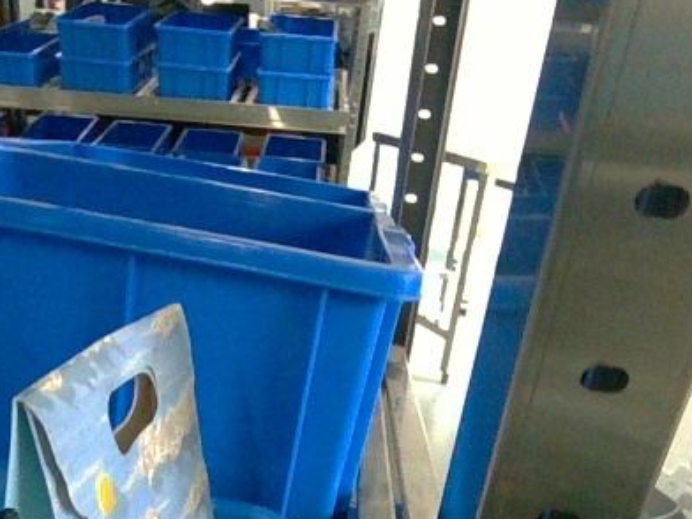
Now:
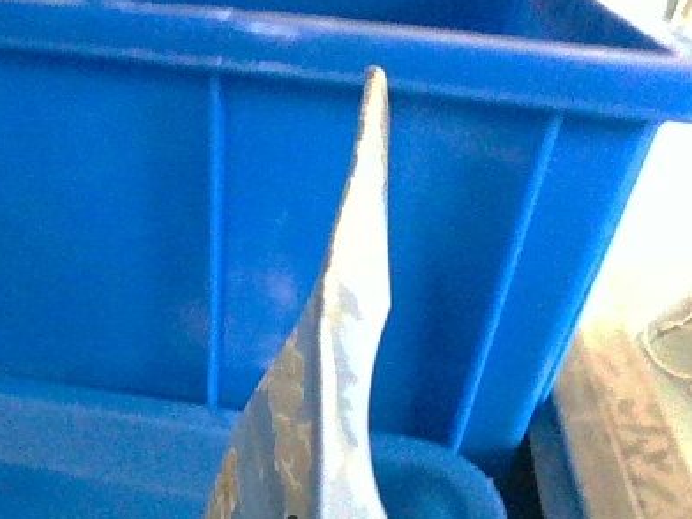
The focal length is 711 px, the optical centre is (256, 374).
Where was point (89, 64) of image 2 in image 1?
[57, 242]
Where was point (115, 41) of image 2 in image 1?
[75, 230]
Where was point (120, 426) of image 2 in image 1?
hidden
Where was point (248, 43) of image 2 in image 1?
[154, 239]
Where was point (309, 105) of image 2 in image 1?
[186, 275]
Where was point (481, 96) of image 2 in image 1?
[282, 276]
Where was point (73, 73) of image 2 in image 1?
[47, 246]
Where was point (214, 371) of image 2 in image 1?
hidden
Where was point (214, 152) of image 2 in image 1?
[128, 299]
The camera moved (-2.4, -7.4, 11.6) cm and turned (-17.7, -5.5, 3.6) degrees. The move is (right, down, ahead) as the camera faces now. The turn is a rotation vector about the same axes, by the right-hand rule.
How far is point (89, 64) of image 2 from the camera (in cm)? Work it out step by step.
Same point in image 1: (57, 242)
Lens distortion: small
Without the rotation = (57, 242) rotated by (17.7, 5.5, -3.6) degrees = (96, 12)
Disparity in y = 12 - 64 = -52 px
Pixels from centre = 12 - 374 = -362 px
Depth = (focal length · move down - pixels from centre · move ahead) / disparity = (711 · (-7.4) - (-362) · 11.6) / (-52) = (-5261.4 - (-4199.2)) / (-52) = -1062.2 / (-52) = 20.4 cm
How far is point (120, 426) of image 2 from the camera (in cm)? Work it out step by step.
Same point in image 1: hidden, so can't triangulate
Estimated depth ≈ 28.3 cm
